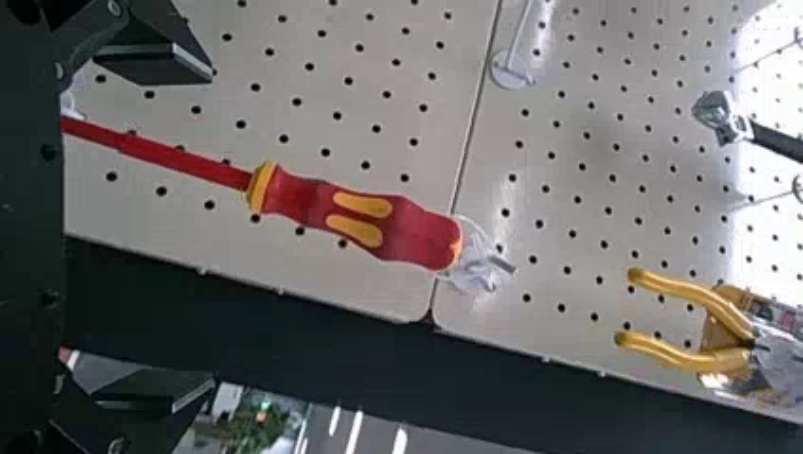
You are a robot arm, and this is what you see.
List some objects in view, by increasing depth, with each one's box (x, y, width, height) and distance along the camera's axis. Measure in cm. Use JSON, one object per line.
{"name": "red yellow screwdriver", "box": [62, 117, 400, 155], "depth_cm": 18.5}
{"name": "yellow handled pliers", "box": [616, 269, 140, 104], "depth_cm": 26.0}
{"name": "metal pegboard hook", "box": [439, 216, 78, 77], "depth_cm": 29.3}
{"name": "metal pegboard hook", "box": [491, 0, 45, 89], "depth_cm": 33.4}

